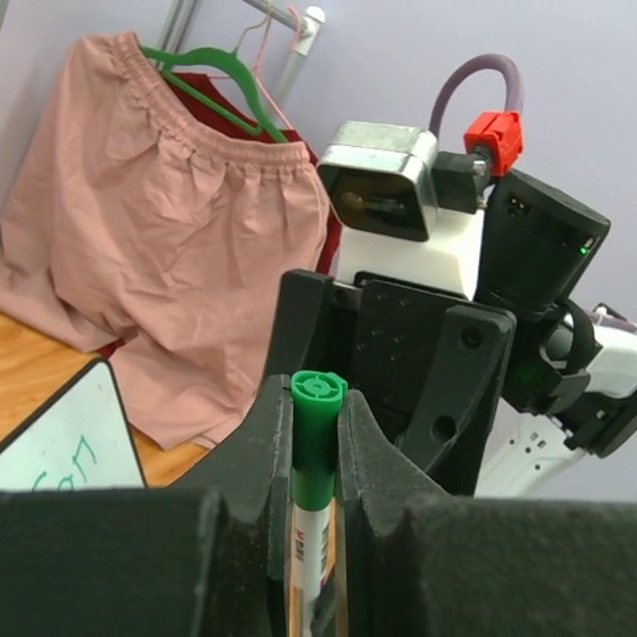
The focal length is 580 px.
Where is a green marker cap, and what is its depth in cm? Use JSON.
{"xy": [319, 388], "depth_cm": 12.9}
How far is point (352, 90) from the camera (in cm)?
83.3
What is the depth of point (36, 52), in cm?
76.4
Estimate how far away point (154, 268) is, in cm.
79.2
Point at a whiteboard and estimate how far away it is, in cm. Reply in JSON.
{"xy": [68, 451], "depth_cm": 47.5}
